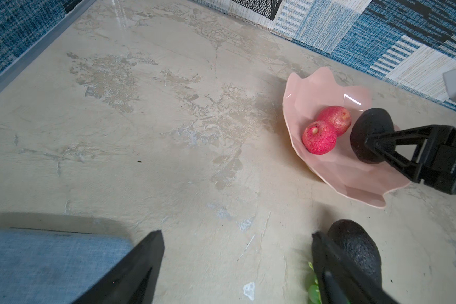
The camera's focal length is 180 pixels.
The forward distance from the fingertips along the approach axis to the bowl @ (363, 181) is 17.9 cm.
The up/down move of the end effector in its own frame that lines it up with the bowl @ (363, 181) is 10.6 cm down.
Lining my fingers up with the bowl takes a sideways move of 22.4 cm to the right.
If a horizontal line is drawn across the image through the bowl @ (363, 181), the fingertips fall below it.
